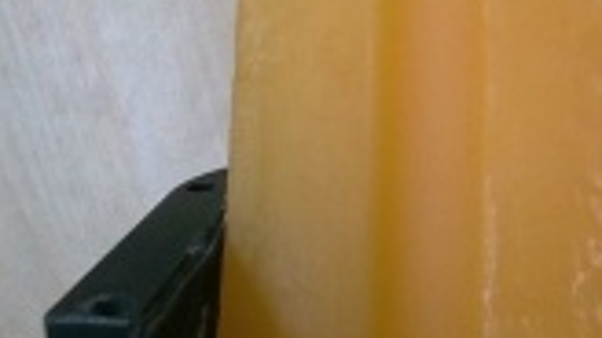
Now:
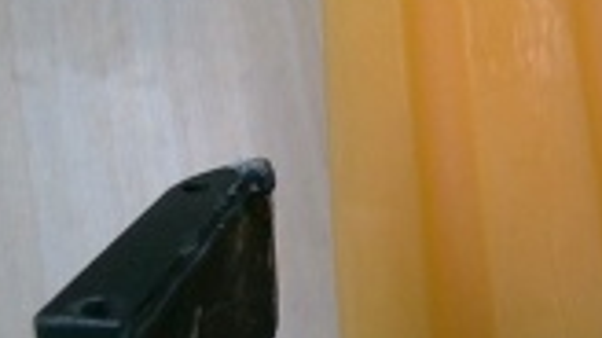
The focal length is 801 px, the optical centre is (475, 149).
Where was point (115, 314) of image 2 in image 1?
on the gripper
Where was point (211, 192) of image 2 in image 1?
on the gripper
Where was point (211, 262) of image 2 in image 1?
on the gripper
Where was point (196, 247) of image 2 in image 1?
on the gripper
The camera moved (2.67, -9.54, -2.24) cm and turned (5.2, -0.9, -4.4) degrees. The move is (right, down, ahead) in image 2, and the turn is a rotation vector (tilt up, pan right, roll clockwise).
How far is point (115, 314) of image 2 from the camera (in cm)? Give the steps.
In image 1: it moves with the camera, so can't triangulate
Depth by eye ~ 6.5 cm
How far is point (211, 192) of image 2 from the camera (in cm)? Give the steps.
In image 1: it moves with the camera, so can't triangulate
Depth by eye ~ 8.7 cm
